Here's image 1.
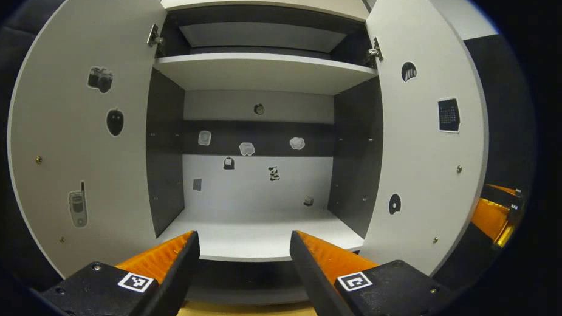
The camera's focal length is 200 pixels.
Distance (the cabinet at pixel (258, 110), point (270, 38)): 26.7 cm
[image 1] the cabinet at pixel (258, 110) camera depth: 58.7 cm
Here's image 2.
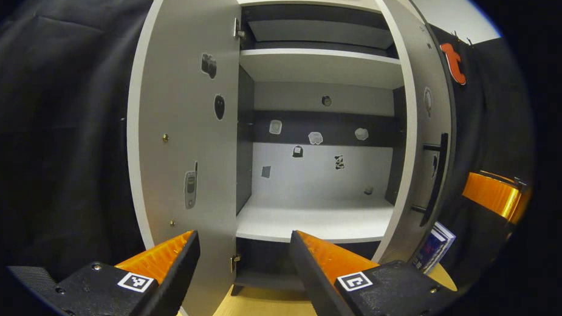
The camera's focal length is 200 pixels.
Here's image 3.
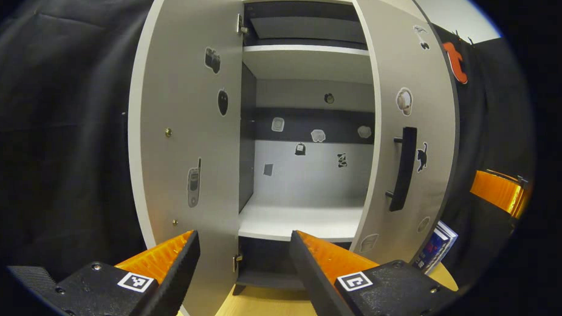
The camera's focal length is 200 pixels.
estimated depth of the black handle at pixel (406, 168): 20.9 cm
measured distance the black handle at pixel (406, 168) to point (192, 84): 27.2 cm
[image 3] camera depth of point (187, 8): 12.5 cm
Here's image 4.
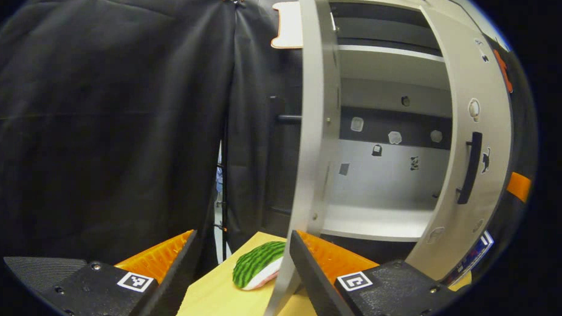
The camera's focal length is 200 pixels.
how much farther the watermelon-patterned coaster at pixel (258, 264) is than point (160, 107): 13.2 cm
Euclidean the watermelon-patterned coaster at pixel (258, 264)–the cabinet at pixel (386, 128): 68.8 cm
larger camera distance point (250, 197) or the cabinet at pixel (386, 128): point (250, 197)
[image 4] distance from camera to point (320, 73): 12.6 cm
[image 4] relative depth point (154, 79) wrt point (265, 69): -31.8 cm
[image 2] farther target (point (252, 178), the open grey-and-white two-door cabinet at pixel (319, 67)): point (252, 178)
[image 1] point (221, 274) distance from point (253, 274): 9.6 cm
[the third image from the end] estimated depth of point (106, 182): 45.4 cm
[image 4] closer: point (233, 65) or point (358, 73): point (358, 73)
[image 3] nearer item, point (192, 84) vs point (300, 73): point (192, 84)
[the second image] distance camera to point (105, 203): 44.5 cm
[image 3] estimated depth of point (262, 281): 44.4 cm
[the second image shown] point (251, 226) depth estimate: 44.5 cm
